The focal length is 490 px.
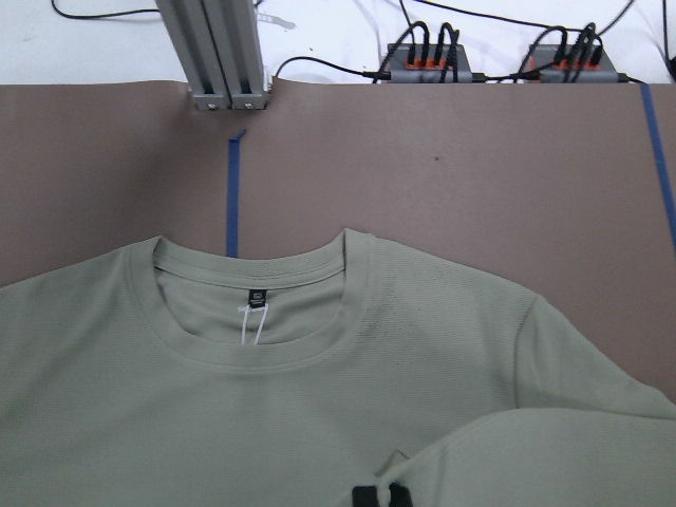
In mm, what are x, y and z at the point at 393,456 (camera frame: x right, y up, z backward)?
(42, -158, -378)

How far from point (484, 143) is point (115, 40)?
1.465 ft

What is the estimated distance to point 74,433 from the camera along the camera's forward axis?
1.217 feet

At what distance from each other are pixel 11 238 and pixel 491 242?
412 millimetres

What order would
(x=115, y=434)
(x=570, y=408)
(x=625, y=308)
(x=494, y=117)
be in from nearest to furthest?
1. (x=115, y=434)
2. (x=570, y=408)
3. (x=625, y=308)
4. (x=494, y=117)

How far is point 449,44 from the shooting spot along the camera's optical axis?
566 millimetres

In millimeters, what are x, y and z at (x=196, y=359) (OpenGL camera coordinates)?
(-114, -86, -392)

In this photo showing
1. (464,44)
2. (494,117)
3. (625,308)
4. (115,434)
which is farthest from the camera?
(464,44)

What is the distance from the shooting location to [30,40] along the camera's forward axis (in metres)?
0.577

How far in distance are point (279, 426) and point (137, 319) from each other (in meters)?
0.143

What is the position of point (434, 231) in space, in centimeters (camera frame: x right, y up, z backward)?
(8.4, 1.8, -43.3)

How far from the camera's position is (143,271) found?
1.334 feet

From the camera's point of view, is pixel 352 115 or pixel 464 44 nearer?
pixel 352 115

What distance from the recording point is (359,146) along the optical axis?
0.451 metres

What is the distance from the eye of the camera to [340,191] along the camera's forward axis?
43.8cm

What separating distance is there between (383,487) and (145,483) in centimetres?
25.5

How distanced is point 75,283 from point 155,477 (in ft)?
0.552

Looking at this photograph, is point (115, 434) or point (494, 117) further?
point (494, 117)

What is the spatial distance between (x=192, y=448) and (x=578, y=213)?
38.4 cm

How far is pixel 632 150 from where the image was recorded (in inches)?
18.30

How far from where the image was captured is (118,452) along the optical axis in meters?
0.369

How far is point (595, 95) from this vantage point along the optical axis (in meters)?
0.479

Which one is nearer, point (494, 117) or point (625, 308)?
point (625, 308)
